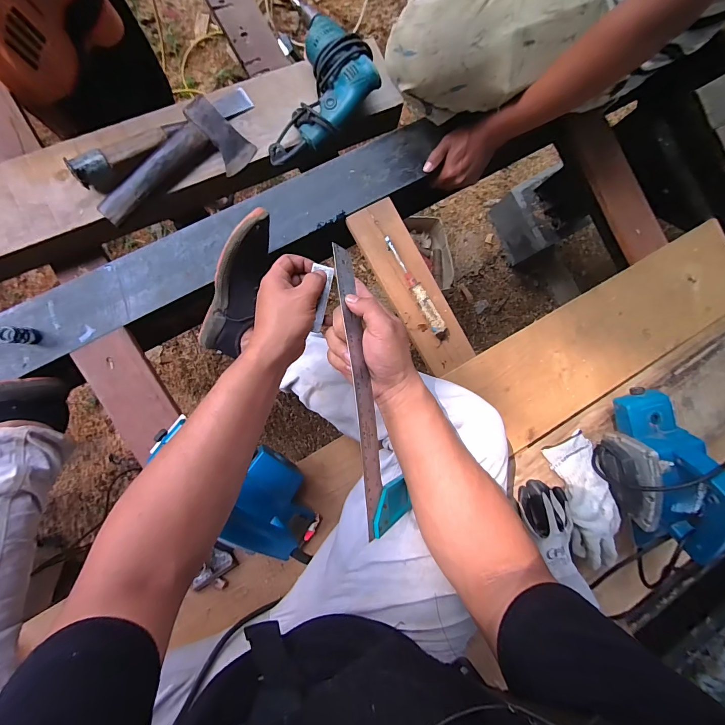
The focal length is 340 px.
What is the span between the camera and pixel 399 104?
69.9cm

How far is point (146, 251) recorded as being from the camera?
0.568m

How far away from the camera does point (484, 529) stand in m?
0.336

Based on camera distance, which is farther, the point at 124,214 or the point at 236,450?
the point at 124,214

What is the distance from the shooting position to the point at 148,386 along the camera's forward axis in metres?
0.554

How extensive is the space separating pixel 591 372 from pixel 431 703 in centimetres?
65.6

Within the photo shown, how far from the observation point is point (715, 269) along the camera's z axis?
2.438 ft

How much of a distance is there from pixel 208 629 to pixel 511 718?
1.728 feet

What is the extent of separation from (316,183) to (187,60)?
1.529 meters

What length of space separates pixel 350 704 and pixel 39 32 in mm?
1063

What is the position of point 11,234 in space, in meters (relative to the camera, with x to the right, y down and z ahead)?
(-0.587, -0.214, 0.576)

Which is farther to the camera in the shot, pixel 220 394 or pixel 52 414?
pixel 52 414

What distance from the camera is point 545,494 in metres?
0.560

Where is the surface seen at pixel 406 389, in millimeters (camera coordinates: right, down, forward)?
(46, 28, 364)

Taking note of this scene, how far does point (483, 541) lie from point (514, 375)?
1.259 ft

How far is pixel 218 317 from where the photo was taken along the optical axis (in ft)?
1.844

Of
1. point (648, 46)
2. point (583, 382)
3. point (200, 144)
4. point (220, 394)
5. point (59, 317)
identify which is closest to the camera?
point (220, 394)

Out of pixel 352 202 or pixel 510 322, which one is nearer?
pixel 352 202

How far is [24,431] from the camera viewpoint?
1.584 feet

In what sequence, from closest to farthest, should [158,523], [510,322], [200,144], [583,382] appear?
[158,523] → [200,144] → [583,382] → [510,322]

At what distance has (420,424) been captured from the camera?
1.190ft

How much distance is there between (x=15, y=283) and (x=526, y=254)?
213.3cm

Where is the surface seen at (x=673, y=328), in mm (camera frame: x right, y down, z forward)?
(647, -70, 716)
